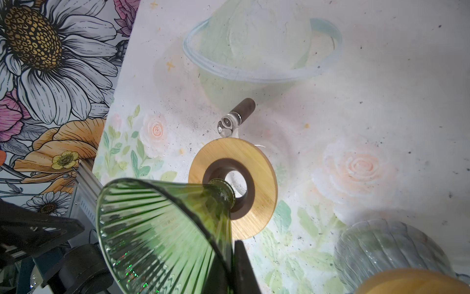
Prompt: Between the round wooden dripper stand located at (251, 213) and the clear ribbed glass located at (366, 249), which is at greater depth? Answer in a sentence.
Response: Between the round wooden dripper stand located at (251, 213) and the clear ribbed glass located at (366, 249), the greater distance from the camera belongs to the clear ribbed glass.

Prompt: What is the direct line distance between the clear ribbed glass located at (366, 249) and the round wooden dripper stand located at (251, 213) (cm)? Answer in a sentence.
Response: The estimated distance from the round wooden dripper stand located at (251, 213) to the clear ribbed glass located at (366, 249) is 14.3cm.

